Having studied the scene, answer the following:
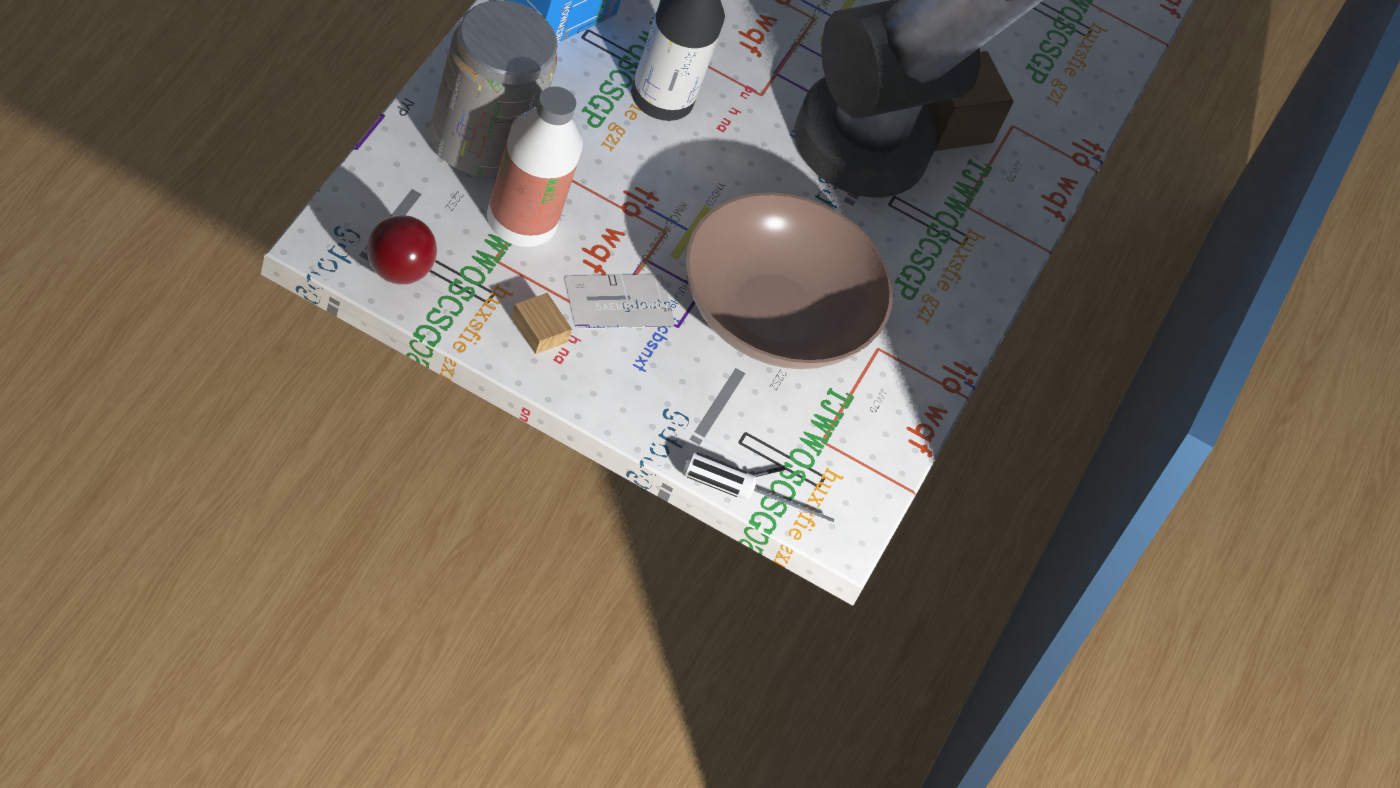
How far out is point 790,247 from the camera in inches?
98.44

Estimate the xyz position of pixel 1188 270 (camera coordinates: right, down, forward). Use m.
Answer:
(0.601, -0.152, 3.601)

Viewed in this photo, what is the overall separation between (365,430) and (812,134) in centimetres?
81.4

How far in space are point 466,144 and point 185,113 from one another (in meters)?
1.010

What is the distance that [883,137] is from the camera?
2543 millimetres

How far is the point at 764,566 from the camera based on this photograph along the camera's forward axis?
3192 millimetres

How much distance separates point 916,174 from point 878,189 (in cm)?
3.8

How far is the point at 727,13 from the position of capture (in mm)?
2663

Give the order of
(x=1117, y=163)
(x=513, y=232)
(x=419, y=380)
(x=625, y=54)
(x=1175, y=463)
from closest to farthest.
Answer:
(x=1175, y=463), (x=513, y=232), (x=625, y=54), (x=419, y=380), (x=1117, y=163)

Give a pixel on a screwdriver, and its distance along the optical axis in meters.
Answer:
(731, 480), 2.335 meters

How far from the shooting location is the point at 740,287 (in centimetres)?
247.3

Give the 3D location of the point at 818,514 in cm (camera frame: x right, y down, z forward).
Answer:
(9.5, 9.7, 234.4)

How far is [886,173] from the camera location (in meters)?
2.548

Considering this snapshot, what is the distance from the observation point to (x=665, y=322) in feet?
7.992

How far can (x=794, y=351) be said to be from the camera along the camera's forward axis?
2.445m

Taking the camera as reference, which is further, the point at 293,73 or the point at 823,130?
the point at 293,73

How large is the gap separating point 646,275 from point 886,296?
202 mm

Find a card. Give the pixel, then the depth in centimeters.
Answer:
(619,301), 243.7 centimeters
